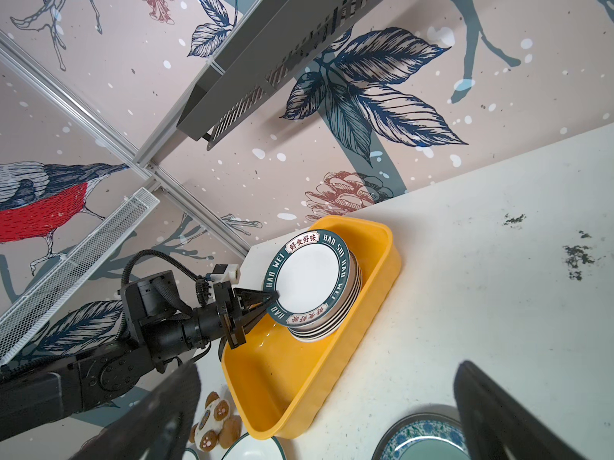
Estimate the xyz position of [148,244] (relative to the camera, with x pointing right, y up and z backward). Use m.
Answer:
(-0.454, -0.039, -0.790)

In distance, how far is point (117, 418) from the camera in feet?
2.180

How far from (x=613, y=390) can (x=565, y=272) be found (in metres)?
0.118

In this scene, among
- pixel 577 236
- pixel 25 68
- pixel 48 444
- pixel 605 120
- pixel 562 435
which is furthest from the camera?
pixel 25 68

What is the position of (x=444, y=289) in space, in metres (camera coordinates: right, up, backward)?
(0.205, -0.083, -0.369)

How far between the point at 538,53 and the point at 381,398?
50.9 centimetres

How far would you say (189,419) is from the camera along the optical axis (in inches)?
3.62

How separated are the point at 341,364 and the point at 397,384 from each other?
0.080 metres

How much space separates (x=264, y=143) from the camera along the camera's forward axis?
64.0 centimetres

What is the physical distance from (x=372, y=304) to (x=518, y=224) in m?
0.242

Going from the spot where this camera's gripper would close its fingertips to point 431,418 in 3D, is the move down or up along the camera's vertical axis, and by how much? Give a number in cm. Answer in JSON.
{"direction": "down", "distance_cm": 14.7}

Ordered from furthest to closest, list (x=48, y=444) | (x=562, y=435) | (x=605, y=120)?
(x=48, y=444), (x=605, y=120), (x=562, y=435)

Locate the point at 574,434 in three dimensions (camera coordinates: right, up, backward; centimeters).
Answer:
(23.6, -16.9, -21.1)

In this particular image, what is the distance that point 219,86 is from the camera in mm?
366

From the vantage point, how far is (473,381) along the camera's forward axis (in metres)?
0.080

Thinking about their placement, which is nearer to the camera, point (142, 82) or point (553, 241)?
point (553, 241)

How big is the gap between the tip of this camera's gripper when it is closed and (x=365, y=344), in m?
0.341

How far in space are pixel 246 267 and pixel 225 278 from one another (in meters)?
0.366

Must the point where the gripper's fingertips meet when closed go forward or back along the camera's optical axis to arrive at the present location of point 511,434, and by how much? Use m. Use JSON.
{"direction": "back", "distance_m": 0.032}

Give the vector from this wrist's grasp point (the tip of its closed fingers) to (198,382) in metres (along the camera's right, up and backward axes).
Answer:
(-0.046, -0.004, -0.005)

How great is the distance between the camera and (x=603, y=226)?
0.283 meters

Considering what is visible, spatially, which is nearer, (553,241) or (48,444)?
(553,241)

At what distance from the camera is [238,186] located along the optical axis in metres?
0.776

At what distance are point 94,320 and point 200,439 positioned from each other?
1.350 ft

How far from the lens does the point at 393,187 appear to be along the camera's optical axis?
586mm

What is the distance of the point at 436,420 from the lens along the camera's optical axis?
0.275 metres

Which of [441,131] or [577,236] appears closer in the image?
[577,236]
